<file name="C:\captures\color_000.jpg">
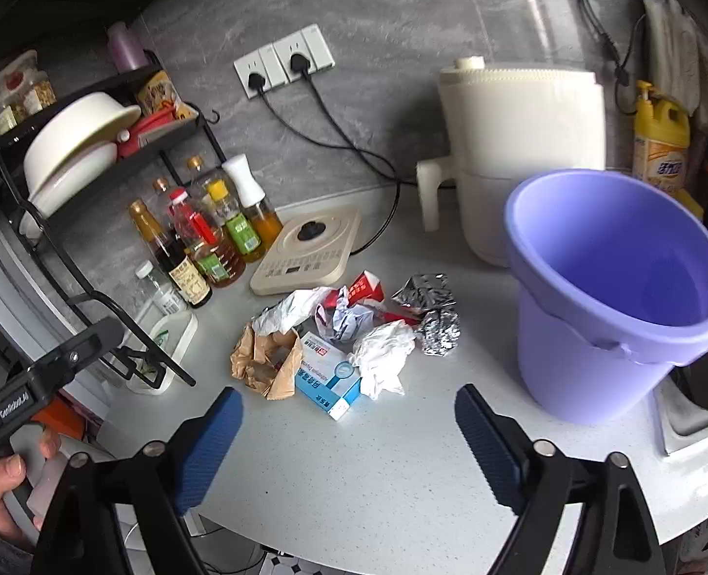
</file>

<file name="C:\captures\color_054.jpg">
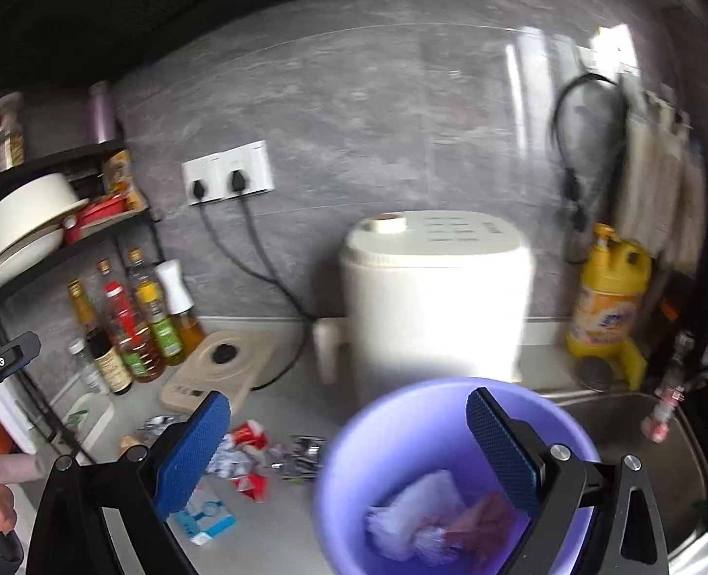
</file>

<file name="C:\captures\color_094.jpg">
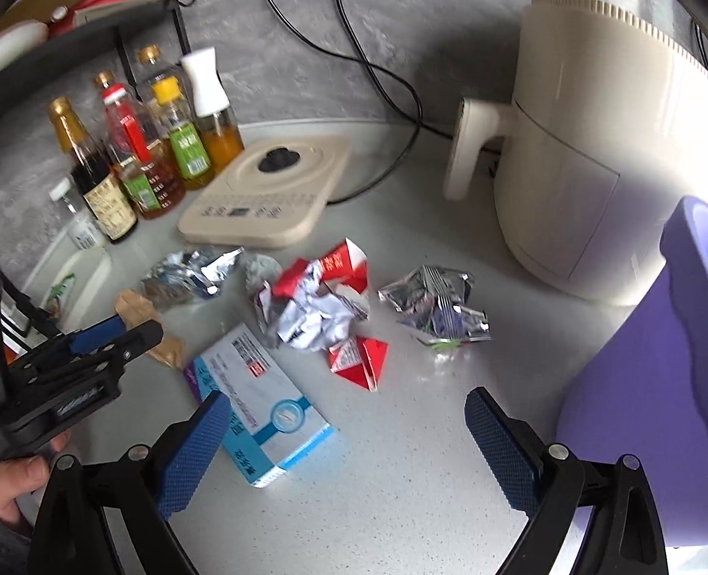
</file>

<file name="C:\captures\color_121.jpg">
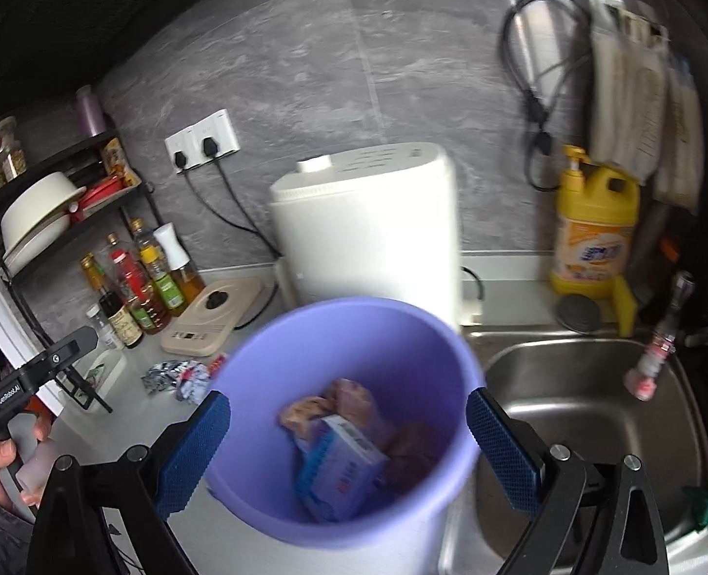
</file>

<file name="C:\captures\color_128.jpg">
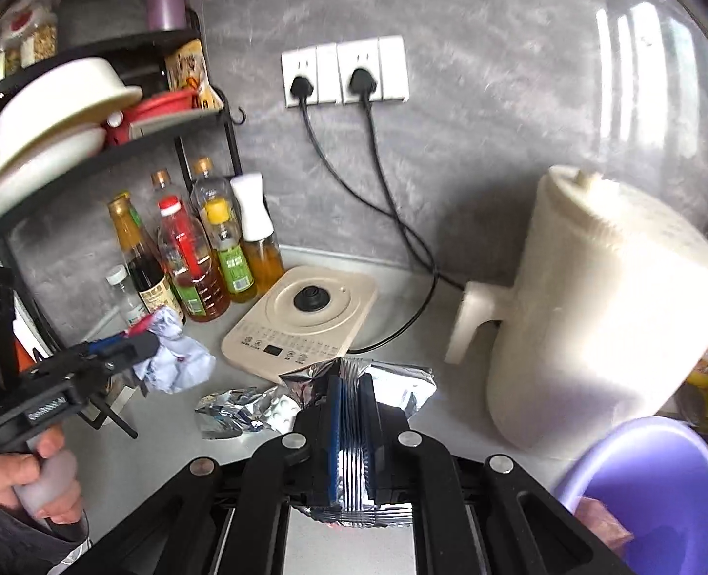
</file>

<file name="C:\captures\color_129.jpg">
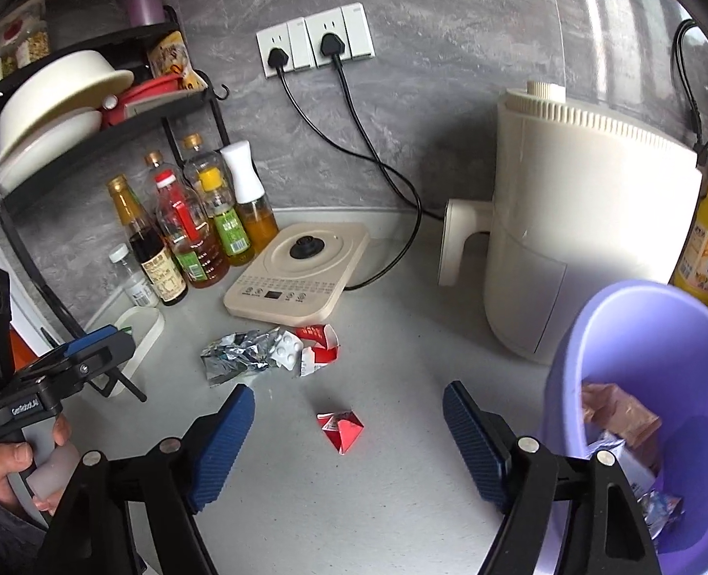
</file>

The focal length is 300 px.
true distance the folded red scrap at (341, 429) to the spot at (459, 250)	22 cm
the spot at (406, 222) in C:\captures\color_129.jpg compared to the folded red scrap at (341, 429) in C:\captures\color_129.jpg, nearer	the folded red scrap at (341, 429) in C:\captures\color_129.jpg
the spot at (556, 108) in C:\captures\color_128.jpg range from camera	24 cm
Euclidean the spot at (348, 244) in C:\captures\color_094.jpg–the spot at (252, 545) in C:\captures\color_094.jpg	23 cm
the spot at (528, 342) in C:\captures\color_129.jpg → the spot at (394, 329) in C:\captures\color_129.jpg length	15 cm
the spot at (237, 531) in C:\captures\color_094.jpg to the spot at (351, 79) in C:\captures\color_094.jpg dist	49 cm
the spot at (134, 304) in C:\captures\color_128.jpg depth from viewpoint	42 cm
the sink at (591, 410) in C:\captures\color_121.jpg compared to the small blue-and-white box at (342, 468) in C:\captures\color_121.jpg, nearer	the small blue-and-white box
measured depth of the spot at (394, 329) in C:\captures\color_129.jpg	35 cm
